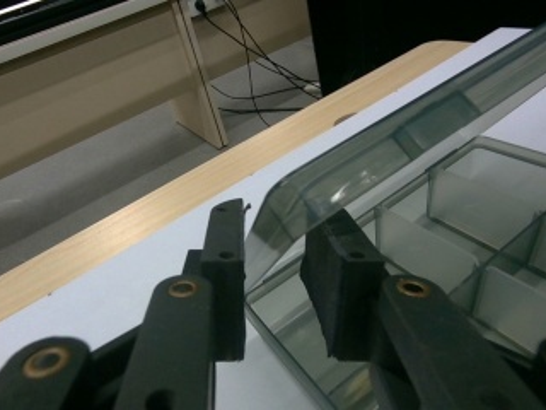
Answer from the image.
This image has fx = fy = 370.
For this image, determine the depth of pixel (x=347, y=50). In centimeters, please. 133.1 centimeters
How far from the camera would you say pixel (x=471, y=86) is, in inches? 3.8 inches
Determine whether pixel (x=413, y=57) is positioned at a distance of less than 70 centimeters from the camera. Yep
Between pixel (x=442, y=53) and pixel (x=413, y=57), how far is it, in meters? 0.037 meters
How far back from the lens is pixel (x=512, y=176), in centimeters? 24.5 centimeters
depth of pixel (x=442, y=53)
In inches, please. 21.0 inches
